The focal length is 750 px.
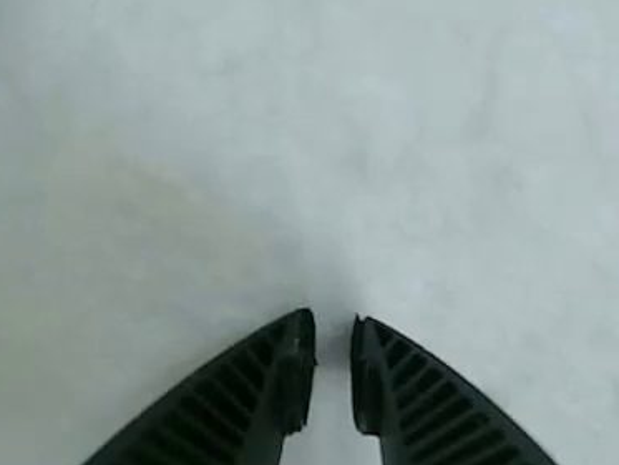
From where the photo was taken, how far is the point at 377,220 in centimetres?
15.3

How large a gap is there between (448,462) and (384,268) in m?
0.063

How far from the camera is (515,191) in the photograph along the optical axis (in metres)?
0.154

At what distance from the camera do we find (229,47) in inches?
5.68

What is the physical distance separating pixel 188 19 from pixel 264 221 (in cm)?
4.0

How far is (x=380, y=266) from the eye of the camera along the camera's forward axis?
0.155 m

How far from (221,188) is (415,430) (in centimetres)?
6.7

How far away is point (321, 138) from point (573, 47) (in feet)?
0.178

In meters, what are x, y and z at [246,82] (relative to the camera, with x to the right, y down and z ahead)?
(-0.012, -0.029, 0.146)

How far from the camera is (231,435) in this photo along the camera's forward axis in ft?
0.343

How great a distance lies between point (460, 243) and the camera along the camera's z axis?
155mm

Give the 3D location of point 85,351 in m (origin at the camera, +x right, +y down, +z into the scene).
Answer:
(-0.045, 0.024, 0.153)

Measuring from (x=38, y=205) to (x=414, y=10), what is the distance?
81 millimetres

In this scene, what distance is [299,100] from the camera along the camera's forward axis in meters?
0.147

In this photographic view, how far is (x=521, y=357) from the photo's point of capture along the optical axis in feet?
0.530

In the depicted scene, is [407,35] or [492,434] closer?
[492,434]

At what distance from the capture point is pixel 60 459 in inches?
6.20

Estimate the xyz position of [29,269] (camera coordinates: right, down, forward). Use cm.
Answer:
(-5.4, 0.7, 15.0)

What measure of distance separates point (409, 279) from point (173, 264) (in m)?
0.048
